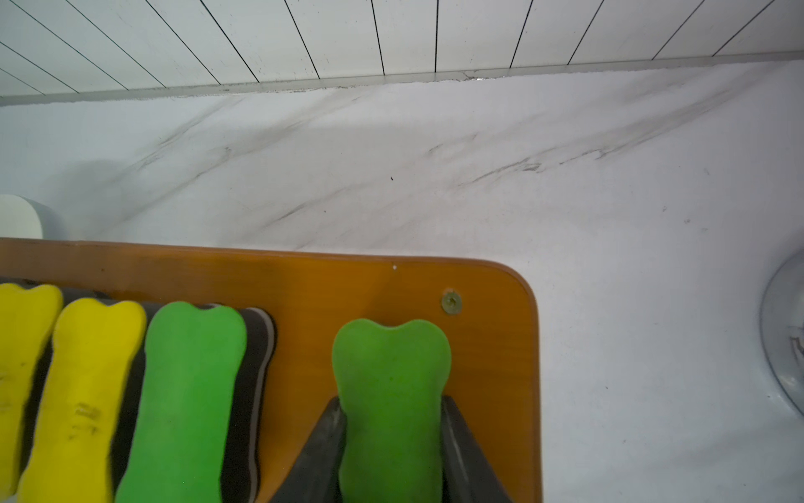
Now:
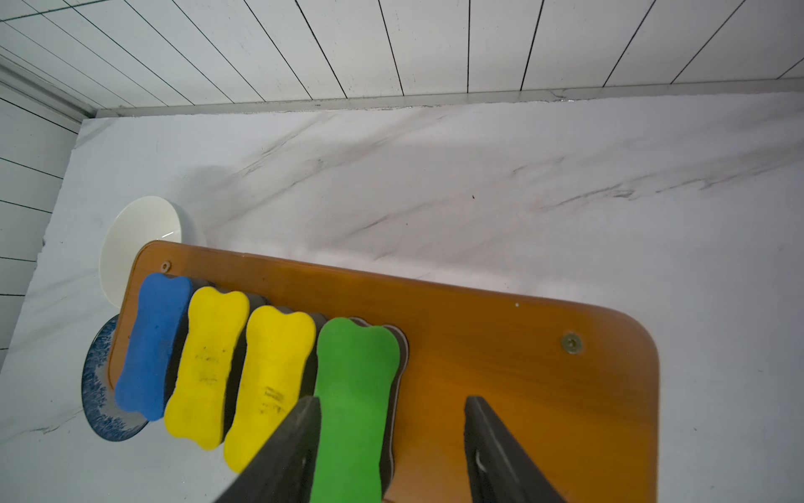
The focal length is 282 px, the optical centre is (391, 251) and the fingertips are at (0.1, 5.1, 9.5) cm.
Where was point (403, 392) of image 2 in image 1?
[271, 385]
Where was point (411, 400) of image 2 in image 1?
[281, 394]
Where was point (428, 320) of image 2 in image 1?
[298, 297]
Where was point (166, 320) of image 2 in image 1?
out of view
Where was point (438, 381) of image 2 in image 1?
[311, 367]
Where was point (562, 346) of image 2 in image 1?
[442, 308]
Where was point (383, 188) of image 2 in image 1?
[298, 175]
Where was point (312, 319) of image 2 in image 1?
[142, 308]
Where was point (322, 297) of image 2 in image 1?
[175, 284]
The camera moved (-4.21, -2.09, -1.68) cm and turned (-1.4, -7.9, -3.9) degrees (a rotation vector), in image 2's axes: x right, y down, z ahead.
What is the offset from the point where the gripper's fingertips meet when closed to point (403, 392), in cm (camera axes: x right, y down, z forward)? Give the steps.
Same point in image 1: (271, 385)
Lens distortion: small
Without the rotation = (271, 385) rotated by (1.4, 7.9, 3.9) degrees = (308, 364)
Shift in x = 308 − 403 = -95 px
Pixels from centre = 308 − 391 = -83 px
Depth = (focal length × move right − pixels from centre × move ahead) / shift = (282 × (-4.21) − (-83) × (-1.68)) / (-95) = (-1187.22 − 139.44) / (-95) = -1326.66 / (-95) = 14.0 cm
Right of the camera ≈ 0.6 cm
Down from the camera ≈ 6.5 cm
From the fingertips = (right, down, depth) − fingertips = (0.6, 6.5, 14.0) − (0.1, 5.1, 9.5) = (0.5, 1.4, 4.5) cm
Would the fingertips close on that exact spot? no
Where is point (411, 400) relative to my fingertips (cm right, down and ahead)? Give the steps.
Same point in image 1: (281, 394)
Lens distortion: small
Without the rotation = (281, 394) rotated by (1.4, 7.9, 3.9) degrees = (316, 373)
Shift in x = 316 − 411 = -95 px
Pixels from centre = 316 − 391 = -75 px
Depth = (focal length × move right − pixels from centre × move ahead) / shift = (282 × (-4.21) − (-75) × (-1.68)) / (-95) = (-1187.22 − 126) / (-95) = -1313.22 / (-95) = 13.8 cm
Right of the camera ≈ 1.0 cm
Down from the camera ≈ 6.8 cm
From the fingertips = (right, down, depth) − fingertips = (1.0, 6.8, 13.8) − (0.1, 5.1, 9.5) = (0.9, 1.7, 4.3) cm
Would the fingertips close on that exact spot? no
